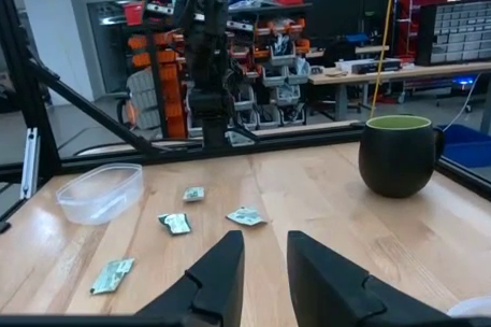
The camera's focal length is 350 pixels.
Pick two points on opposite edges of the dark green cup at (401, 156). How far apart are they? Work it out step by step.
Actual size ≈ 12.2 cm
Opposite edges: (401, 115), (401, 197)
Size in the image = 197 − 115 = 82 px
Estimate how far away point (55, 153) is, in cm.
73.7
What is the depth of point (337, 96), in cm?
275.0
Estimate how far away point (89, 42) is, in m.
5.171
